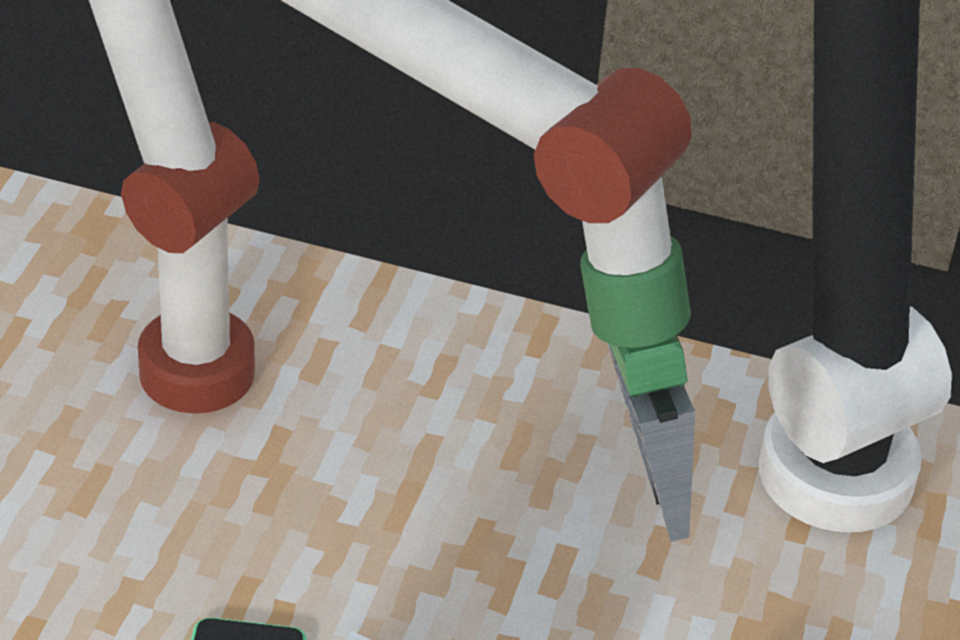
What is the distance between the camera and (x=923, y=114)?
2.95m

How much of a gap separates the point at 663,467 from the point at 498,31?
0.891ft

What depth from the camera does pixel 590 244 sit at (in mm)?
1253

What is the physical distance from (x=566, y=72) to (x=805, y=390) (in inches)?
13.17

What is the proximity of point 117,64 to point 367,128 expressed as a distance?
1880mm

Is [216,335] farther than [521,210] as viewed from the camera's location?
No

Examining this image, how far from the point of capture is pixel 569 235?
122.83 inches

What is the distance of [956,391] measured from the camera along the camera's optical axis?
2937 mm

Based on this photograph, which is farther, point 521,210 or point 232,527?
point 521,210

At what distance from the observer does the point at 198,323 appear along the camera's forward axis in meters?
1.51

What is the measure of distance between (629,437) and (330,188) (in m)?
1.66

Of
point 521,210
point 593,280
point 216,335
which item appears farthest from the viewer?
point 521,210

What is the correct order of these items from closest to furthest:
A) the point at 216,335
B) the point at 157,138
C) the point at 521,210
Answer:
the point at 157,138 < the point at 216,335 < the point at 521,210

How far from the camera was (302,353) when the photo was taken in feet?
5.25

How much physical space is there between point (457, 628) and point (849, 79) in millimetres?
424

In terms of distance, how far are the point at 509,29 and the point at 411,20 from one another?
225.0cm

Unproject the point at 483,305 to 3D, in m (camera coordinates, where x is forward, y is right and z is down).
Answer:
(1.651, 0.003, -0.011)

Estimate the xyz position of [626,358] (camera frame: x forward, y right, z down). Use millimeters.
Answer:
(1270, 83, 22)

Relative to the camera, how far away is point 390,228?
310.7cm

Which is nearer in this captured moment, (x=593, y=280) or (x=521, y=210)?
(x=593, y=280)

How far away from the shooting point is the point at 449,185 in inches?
125.35

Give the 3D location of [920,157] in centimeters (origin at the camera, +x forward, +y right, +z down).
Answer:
(299.7, 59.2, -21.8)

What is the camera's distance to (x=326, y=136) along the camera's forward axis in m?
3.25
